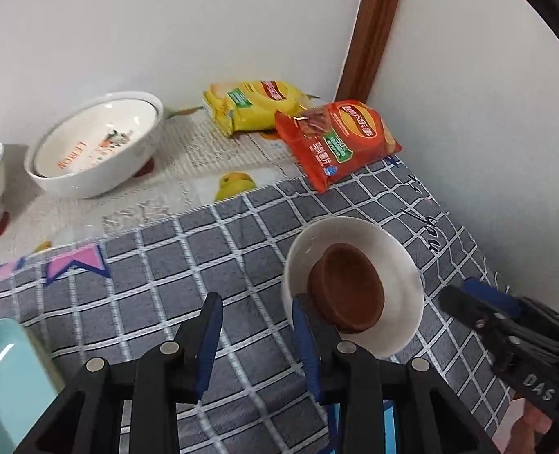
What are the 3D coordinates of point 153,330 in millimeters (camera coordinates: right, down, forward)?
(-104, 86, 178)

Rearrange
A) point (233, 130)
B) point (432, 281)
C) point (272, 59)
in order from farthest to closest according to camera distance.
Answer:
point (272, 59) > point (233, 130) > point (432, 281)

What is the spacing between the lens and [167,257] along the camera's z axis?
0.219m

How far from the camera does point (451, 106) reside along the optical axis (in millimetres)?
363

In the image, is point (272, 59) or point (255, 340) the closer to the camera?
point (255, 340)

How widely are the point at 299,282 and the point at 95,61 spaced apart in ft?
1.326

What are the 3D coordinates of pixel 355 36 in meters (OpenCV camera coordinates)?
(0.180, -0.427, 0.426)

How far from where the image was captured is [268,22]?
1.106 ft

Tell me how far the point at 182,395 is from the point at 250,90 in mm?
390

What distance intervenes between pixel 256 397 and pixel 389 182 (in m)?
0.333

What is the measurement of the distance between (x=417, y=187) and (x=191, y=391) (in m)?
0.418

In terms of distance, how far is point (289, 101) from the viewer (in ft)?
1.208

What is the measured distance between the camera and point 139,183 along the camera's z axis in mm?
268

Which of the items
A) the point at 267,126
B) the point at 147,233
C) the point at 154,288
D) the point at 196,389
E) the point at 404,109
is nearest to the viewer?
the point at 196,389

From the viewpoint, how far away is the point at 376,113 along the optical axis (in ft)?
1.136

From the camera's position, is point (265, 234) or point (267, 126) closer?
point (265, 234)

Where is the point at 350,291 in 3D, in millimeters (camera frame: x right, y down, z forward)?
(57, 51, 189)

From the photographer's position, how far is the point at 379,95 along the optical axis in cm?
50.1

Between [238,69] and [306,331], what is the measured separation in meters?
0.450

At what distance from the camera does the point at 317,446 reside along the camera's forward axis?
14.4cm

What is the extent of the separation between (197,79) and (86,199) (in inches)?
10.65

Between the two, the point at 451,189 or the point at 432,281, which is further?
the point at 451,189

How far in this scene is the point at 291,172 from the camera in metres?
0.315
